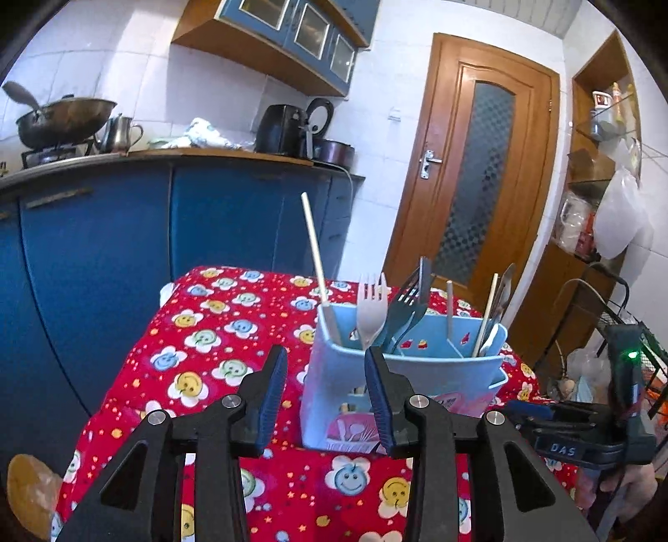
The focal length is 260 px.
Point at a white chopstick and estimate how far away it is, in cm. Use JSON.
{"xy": [488, 307], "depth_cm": 22.4}
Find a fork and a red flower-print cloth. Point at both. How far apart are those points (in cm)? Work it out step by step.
Fork: pixel (372, 294), depth ≈ 20.6 cm
Red flower-print cloth: pixel (177, 369), depth ≈ 21.8 cm
Difference in the image plane ≈ 20.2 cm
Depth difference = 21.8 − 20.6 = 1.2 cm
Distance = √(difference in the image plane² + depth difference²) = √(20.2² + 1.2²) = 20.2 cm
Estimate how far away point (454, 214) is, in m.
1.331
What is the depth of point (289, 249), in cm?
110.9
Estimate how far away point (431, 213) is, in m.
1.384
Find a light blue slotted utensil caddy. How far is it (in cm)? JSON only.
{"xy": [441, 369], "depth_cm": 15.4}
